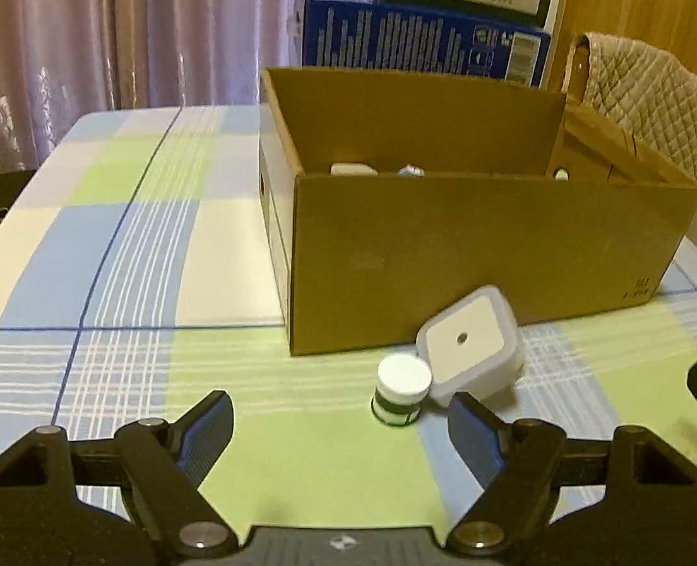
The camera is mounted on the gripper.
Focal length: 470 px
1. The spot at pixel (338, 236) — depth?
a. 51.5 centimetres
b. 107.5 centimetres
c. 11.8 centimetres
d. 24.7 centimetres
d
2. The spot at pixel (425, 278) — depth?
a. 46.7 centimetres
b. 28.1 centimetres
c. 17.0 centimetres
b
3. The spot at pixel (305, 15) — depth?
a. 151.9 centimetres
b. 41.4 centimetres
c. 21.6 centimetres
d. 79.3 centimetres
b
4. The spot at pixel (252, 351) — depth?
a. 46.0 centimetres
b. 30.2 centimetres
b
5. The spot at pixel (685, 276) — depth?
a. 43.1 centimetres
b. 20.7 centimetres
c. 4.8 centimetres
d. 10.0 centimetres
a
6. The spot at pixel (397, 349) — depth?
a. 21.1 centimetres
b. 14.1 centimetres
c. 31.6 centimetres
c
